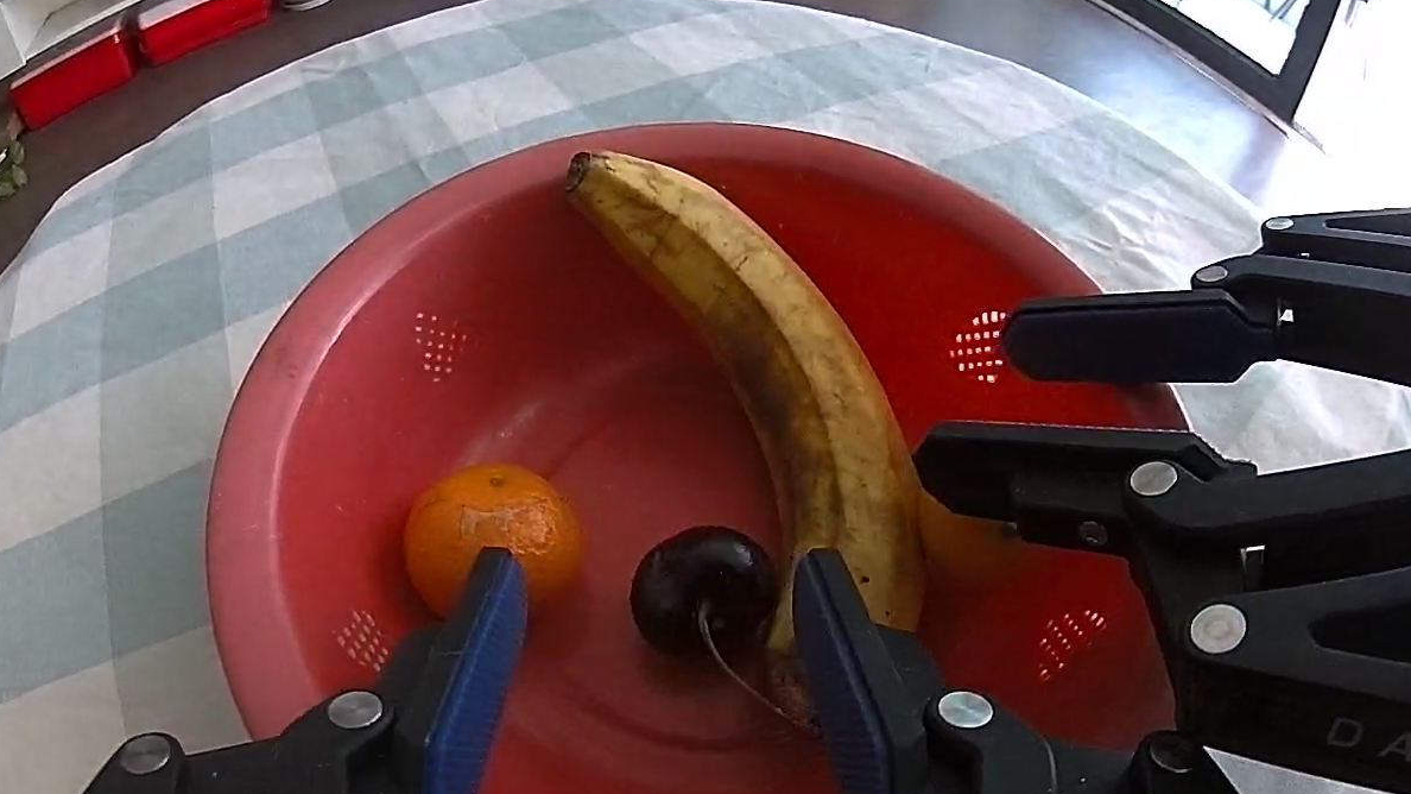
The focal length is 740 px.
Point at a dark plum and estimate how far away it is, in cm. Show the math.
Location: (697, 590)
Endpoints: (703, 525), (703, 654)
Size in pixels = 654 − 525 = 129 px
True size ≈ 2.7 cm
Depth = focal length × true size ÷ size in pixels = 740 × 2.7 ÷ 129 = 15.5 cm
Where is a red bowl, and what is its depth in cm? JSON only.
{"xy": [301, 476], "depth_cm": 13.1}
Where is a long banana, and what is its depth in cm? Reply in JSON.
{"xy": [773, 333], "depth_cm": 16.9}
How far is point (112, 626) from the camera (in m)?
0.152
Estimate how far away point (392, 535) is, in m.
0.151
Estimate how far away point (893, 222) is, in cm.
17.9
